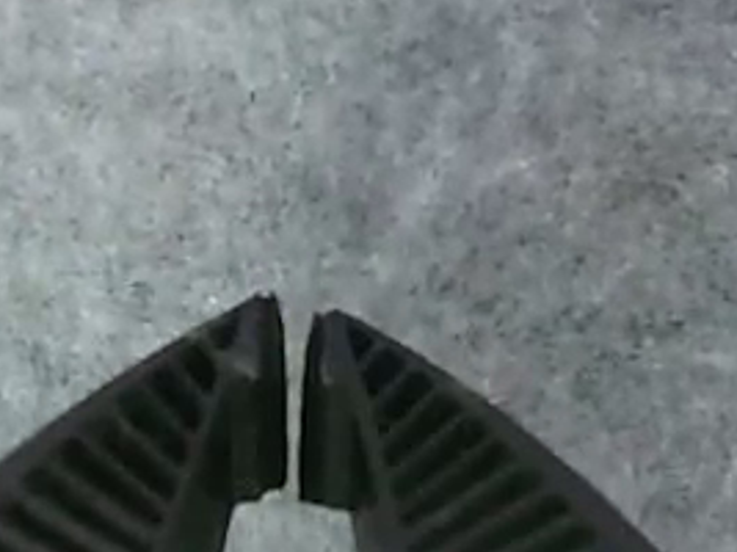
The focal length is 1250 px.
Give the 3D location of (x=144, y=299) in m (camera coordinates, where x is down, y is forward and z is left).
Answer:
(0.003, 0.156, 0.028)

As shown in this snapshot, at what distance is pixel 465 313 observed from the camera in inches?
6.18

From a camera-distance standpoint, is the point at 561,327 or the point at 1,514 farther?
the point at 561,327

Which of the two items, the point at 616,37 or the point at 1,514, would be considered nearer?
the point at 1,514

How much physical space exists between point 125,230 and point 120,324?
1.2 cm

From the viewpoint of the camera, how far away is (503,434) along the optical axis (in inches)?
4.39

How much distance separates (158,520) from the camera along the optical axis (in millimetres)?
101

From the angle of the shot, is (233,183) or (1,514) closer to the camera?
(1,514)

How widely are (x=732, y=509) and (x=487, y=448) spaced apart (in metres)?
0.064

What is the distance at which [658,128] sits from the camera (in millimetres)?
155

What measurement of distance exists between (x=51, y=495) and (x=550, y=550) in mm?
39

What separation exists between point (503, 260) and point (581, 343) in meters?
0.014

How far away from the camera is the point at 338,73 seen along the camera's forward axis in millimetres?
153

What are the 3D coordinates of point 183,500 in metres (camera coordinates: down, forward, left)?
(0.018, 0.103, 0.015)

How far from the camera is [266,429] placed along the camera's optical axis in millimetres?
120

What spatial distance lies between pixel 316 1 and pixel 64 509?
0.246 ft

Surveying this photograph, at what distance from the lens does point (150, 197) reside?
0.154 m

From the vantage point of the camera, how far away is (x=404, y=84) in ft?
0.503

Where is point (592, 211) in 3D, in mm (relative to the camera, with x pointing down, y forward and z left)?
(-8, 156, -28)

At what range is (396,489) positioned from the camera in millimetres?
106
